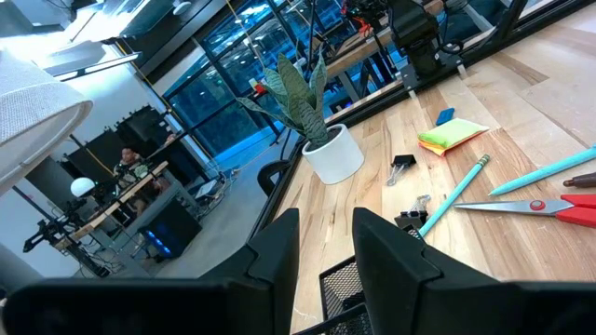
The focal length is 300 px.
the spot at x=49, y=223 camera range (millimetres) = 3260
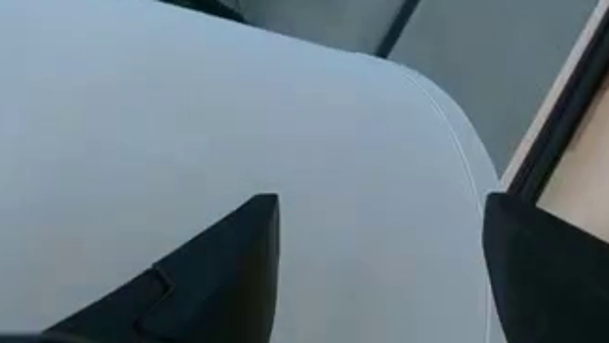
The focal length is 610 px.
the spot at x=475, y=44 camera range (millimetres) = 1876
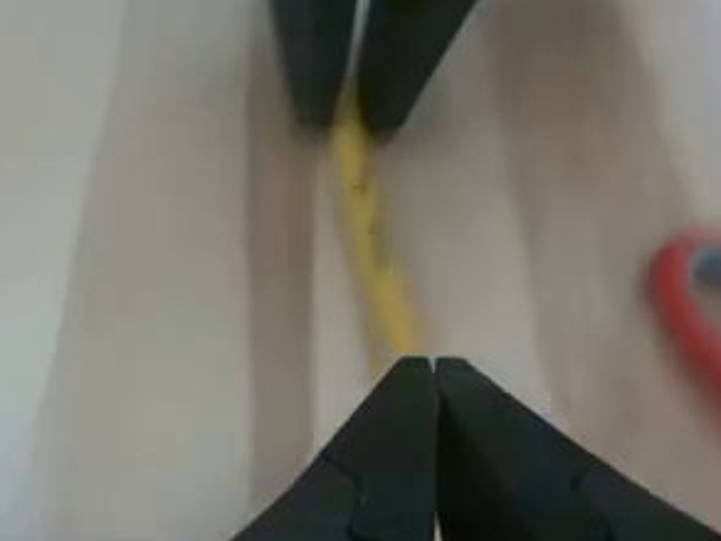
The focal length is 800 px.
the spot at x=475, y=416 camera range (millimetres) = 86
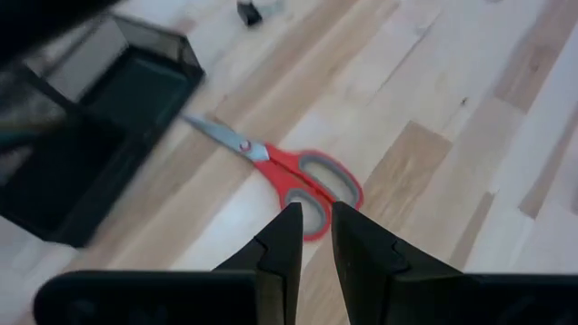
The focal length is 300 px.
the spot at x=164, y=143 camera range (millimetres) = 291
